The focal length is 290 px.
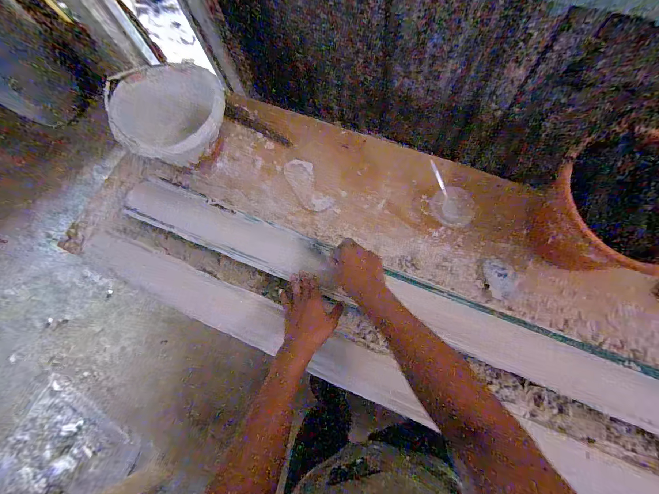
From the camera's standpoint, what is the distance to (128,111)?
2.402 feet

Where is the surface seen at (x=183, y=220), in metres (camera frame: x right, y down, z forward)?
(-0.369, -0.067, 0.736)

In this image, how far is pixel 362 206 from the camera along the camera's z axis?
76.4 centimetres

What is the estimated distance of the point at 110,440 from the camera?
1476 millimetres

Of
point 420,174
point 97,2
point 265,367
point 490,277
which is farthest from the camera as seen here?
point 97,2

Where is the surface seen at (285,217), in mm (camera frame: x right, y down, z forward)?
(-115, -78, 761)

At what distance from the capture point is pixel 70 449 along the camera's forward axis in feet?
4.823

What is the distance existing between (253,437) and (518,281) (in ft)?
2.131

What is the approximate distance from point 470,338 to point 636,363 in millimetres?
327

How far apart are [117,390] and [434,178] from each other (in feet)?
6.524

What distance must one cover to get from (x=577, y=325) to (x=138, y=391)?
6.186ft

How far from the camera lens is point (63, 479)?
1.435 metres

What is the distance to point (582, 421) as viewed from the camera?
0.579m

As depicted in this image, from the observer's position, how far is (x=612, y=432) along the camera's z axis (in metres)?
0.596

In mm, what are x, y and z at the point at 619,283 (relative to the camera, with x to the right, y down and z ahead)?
(663, 84, 668)

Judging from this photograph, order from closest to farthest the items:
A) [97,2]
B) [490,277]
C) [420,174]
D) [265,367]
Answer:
[265,367] → [490,277] → [420,174] → [97,2]

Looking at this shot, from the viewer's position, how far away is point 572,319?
26.40 inches

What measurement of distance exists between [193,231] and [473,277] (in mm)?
699

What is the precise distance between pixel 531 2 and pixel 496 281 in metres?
0.621

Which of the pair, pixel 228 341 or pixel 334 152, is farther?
pixel 334 152

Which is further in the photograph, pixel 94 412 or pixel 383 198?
pixel 94 412

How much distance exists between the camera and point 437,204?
0.745 m

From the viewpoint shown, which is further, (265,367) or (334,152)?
(334,152)
